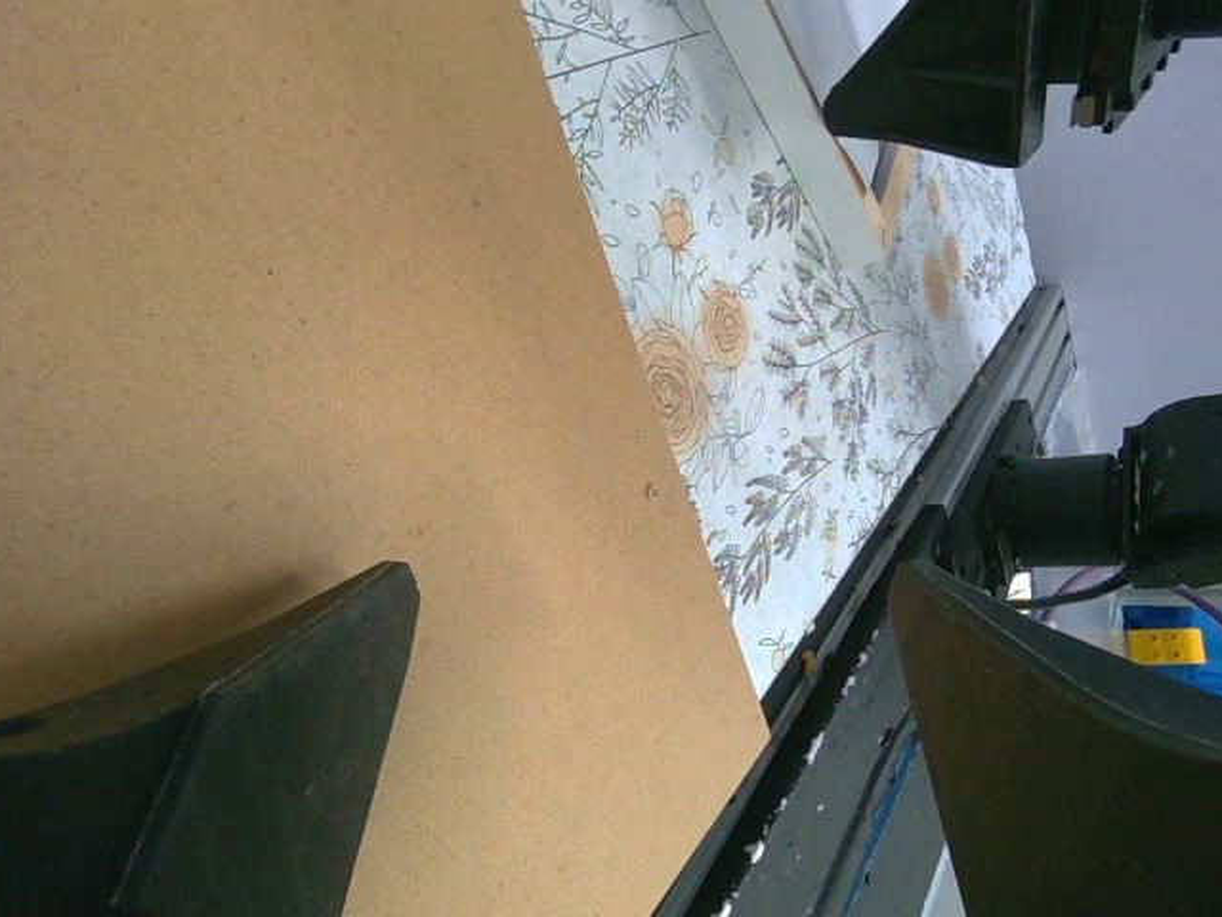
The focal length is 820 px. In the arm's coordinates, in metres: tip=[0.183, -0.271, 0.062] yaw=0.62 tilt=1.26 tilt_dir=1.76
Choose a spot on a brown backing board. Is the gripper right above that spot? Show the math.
Brown backing board: pixel (245, 363)
Going straight down, the gripper lands at: (467, 577)
Error right in the picture ≈ -0.053 m
Error up in the picture ≈ 0.036 m
Picture right, in the arm's axes = (cos(yaw), sin(yaw)) = (cos(0.62), sin(0.62)) = (0.814, 0.581)
Picture up, in the arm's axes = (-sin(yaw), cos(yaw)) = (-0.581, 0.814)
Move = error right * picture right + error up * picture up = -0.053 * (0.814, 0.581) + 0.036 * (-0.581, 0.814) = (-0.064, -0.001) m
Target = tip + move = (0.183, -0.271) + (-0.064, -0.001) = (0.119, -0.272) m
Length of the move = sqrt((-0.064)^2 + (-0.001)^2) = 0.064 m
Lined up (within 0.02 m)? 0.064 >= 0.02, so no
